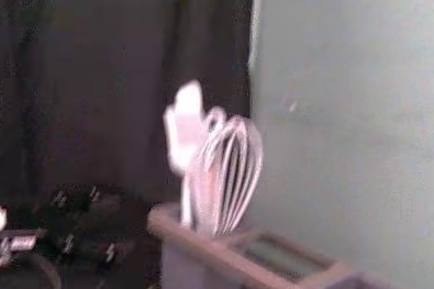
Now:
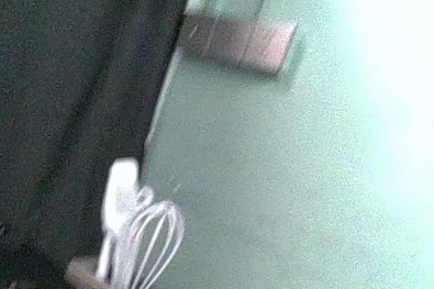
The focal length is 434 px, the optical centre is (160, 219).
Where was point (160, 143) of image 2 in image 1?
[266, 65]
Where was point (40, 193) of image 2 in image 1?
[152, 154]
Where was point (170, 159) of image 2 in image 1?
[280, 81]
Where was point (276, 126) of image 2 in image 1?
[400, 0]
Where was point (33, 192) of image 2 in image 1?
[145, 154]
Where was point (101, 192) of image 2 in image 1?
hidden
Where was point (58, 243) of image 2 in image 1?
hidden
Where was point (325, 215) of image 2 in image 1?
out of view
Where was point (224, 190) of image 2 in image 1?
[349, 98]
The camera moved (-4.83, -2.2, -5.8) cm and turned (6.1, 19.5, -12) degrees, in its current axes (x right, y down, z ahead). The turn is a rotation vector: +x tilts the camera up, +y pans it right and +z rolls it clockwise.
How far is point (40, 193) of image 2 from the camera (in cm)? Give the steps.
In image 1: (152, 154)
Lens distortion: small
Corrected for the turn = (152, 154) rotated by (-6.1, -19.5, 12) degrees = (9, 182)
Parallax in x = 9 - 40 = -31 px
Pixels from centre = 9 - 160 = -151 px
Depth = (focal length × move right - pixels from centre × move ahead) / parallax = (434 × (-4.83) - (-151) × (-5.8)) / (-31) = (-2096.22 - 875.8) / (-31) = -2972.02 / (-31) = 95.9 cm
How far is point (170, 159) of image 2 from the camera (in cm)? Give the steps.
In image 1: (280, 81)
Lens distortion: small
Corrected for the turn = (280, 81) rotated by (-6.1, -19.5, 12) degrees = (149, 146)
Parallax in x = 149 - 170 = -21 px
Pixels from centre = 149 - 160 = -11 px
Depth = (focal length × move right - pixels from centre × move ahead) / parallax = (434 × (-4.83) - (-11) × (-5.8)) / (-21) = (-2096.22 - 63.8) / (-21) = -2160.02 / (-21) = 102.9 cm
